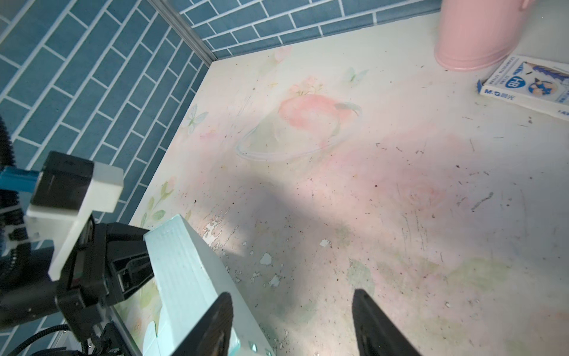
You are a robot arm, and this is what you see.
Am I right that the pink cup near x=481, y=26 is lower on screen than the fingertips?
No.
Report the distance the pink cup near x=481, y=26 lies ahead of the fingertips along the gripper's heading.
The pink cup near x=481, y=26 lies ahead of the gripper tips, along the gripper axis, by 22.4 cm.
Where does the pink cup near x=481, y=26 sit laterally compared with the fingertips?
To line the gripper up with the pink cup near x=481, y=26, it needs to move 22.6 cm right.
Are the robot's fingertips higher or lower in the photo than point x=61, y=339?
The robot's fingertips are higher in the photo.
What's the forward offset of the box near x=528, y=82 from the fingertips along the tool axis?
The forward distance from the fingertips along the gripper's pointing direction to the box near x=528, y=82 is 19.4 cm.
